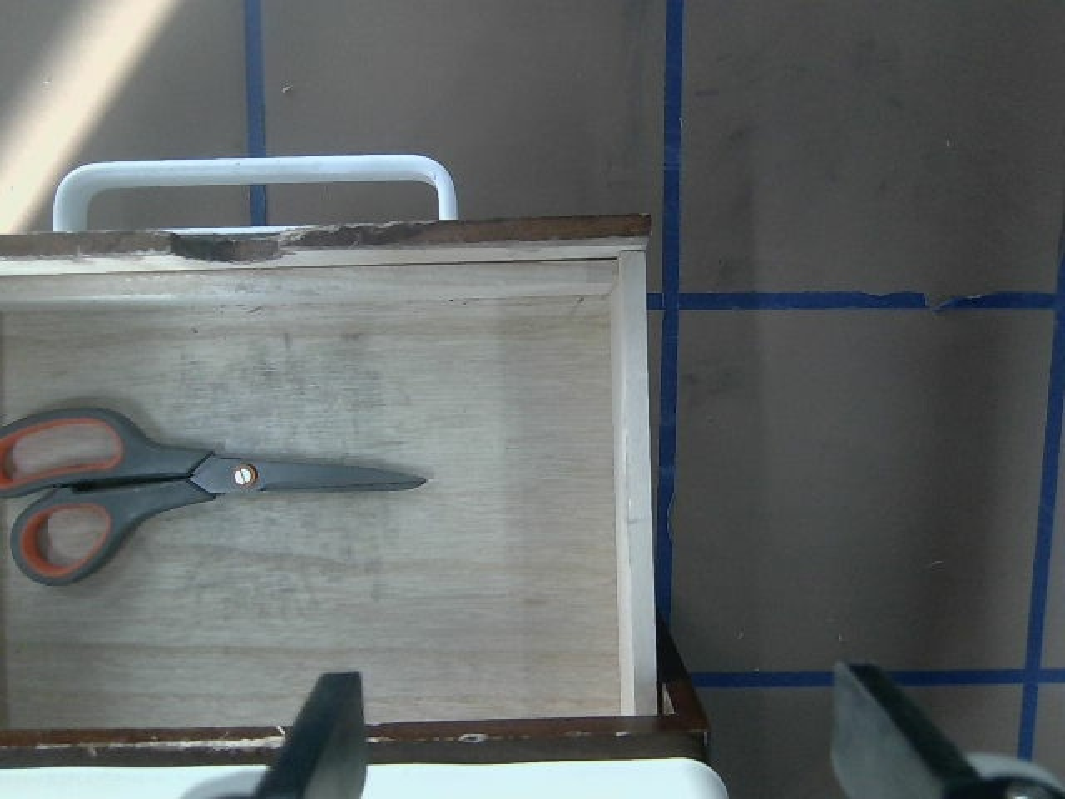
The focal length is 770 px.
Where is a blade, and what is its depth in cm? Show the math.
Pixel: (220, 475)
Opposite edges: (195, 473), (411, 488)
Span in the image = sqrt((411 - 195)**2 + (488 - 473)**2) = 217 px
True span ~ 9.5 cm
Depth = focal length * true span / span in the image = 770 * 9.5 / 217 = 33.7 cm
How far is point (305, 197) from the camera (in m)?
0.451
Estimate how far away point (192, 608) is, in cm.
35.0
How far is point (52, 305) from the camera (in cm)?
34.6
